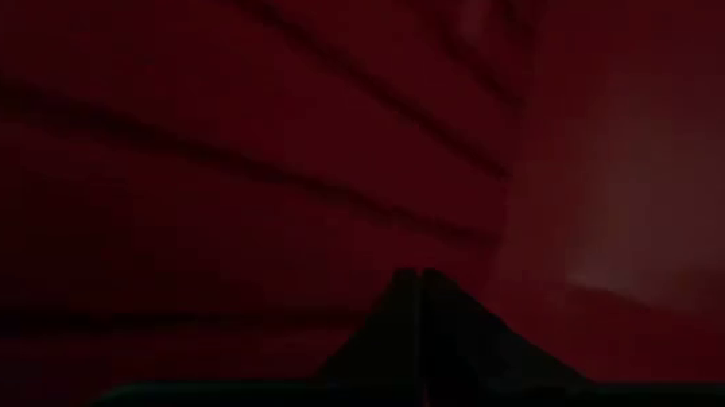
(1) At what distance from the camera does the point at (337, 221) appear, in cm?
Solution: 12.3 centimetres
(2) At what distance from the camera does the point at (394, 93) appear, in cm?
Solution: 13.3 centimetres
(3) At what distance from the camera does the point at (491, 345) appear, in cm?
Solution: 6.6 centimetres
